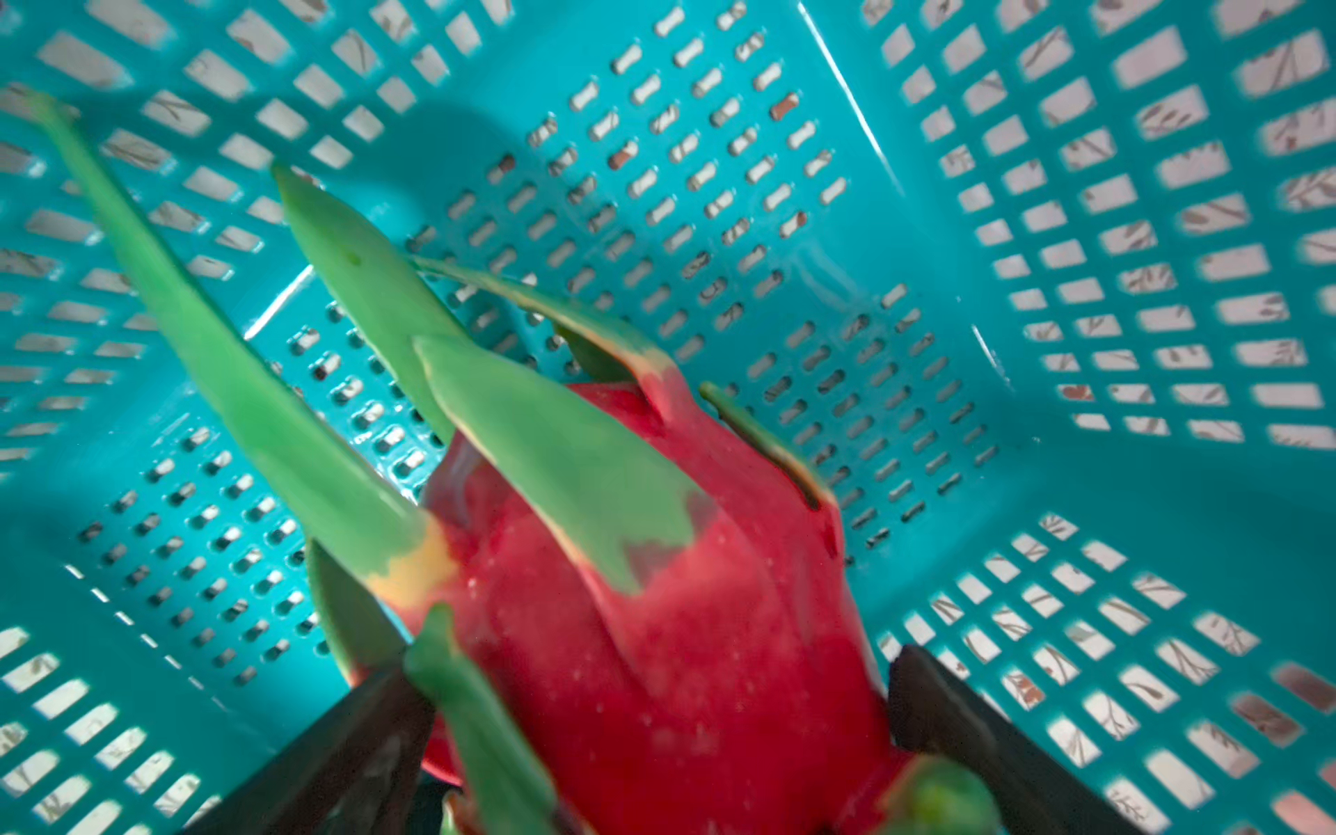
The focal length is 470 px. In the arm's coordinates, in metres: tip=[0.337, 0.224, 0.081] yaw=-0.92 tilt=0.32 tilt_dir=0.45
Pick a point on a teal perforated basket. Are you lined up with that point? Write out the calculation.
Teal perforated basket: pixel (976, 224)
Going straight down, the gripper lands at: (664, 677)
Gap right in the image ≈ 0.096 m
Gap up in the image ≈ 0.095 m
Image right, in the arm's axes = (cos(yaw), sin(yaw)) = (cos(-0.92), sin(-0.92)) = (0.606, -0.796)
Image up, in the arm's axes = (-sin(yaw), cos(yaw)) = (0.796, 0.606)
Move = gap right · image right + gap up · image up = 0.096 · (0.606, -0.796) + 0.095 · (0.796, 0.606) = (0.134, -0.019) m
Target = tip + move = (0.337, 0.224) + (0.134, -0.019) = (0.471, 0.205) m
Distance to move = √(0.134² + (-0.019)²) = 0.135 m
Lined up (within 0.02 m)? 0.135 ≥ 0.02, so no
